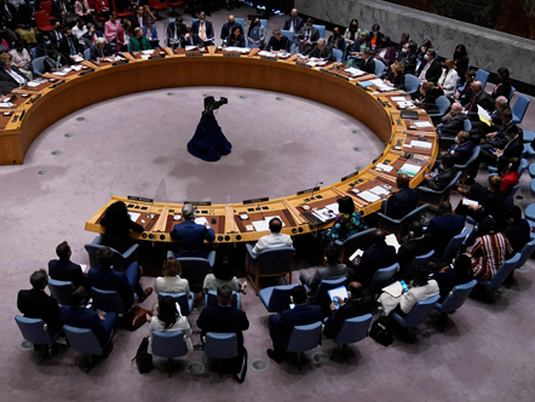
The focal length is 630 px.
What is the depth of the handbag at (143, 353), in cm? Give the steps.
Edges: (142, 338), (150, 371)
Real size ≈ 34.9 cm
Size in pixels = √((150 − 142)² + (371 − 338)²) = 34 px
Depth = focal length × real size ÷ size in pixels = 630 × 34.9 ÷ 34 = 646.7 cm
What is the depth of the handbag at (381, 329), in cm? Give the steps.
Edges: (385, 316), (385, 346)
Real size ≈ 33.9 cm
Size in pixels = 346 − 316 = 30 px
Depth = focal length × real size ÷ size in pixels = 630 × 33.9 ÷ 30 = 711.9 cm
